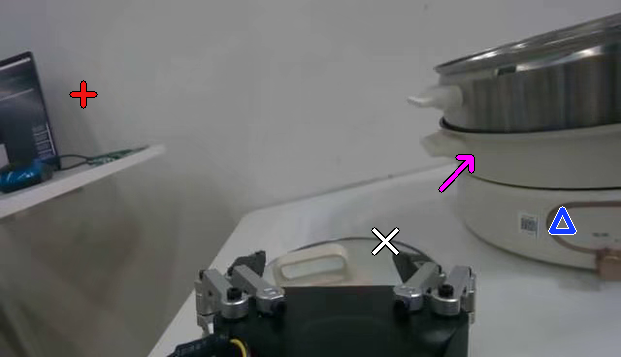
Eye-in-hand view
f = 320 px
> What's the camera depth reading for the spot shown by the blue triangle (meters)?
About 0.295m
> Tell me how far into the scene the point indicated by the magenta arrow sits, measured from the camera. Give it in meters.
About 0.355m
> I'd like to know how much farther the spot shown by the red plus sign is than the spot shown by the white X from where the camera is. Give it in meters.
About 0.264m
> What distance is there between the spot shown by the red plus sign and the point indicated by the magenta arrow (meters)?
About 0.818m
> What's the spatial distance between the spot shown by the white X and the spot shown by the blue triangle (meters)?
About 0.218m
